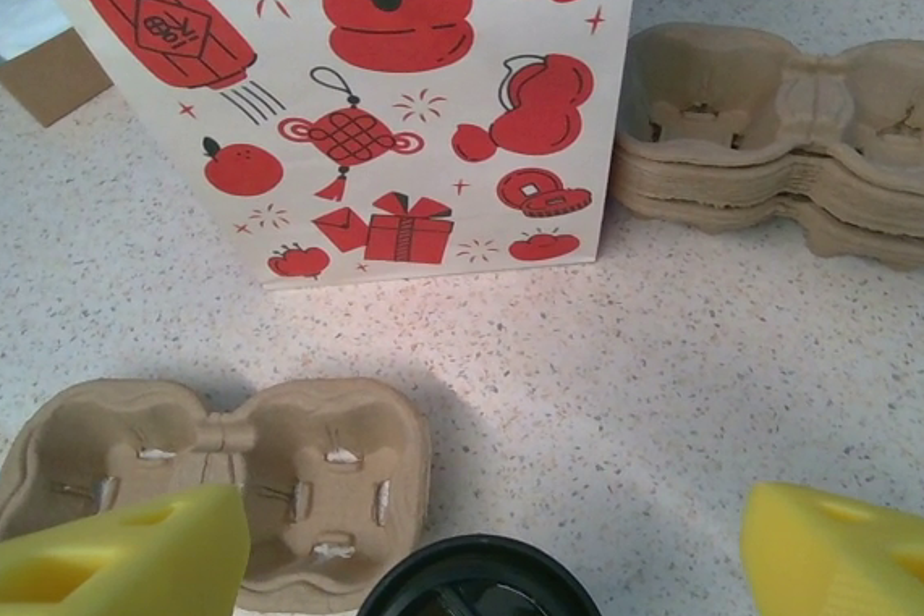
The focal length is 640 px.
Between the brown moulded-pulp two-cup carrier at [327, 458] and the black lid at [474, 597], which has the larger pixel column number, counting from the image's left edge: the black lid or the brown moulded-pulp two-cup carrier?
=> the black lid
To shrink the gap between the black lid and the brown moulded-pulp two-cup carrier, which way in the picture should the black lid be slid, right or left?
=> left
To focus on the black lid instead of the brown moulded-pulp two-cup carrier, should a photographer set the lens nearer or farther?
=> nearer
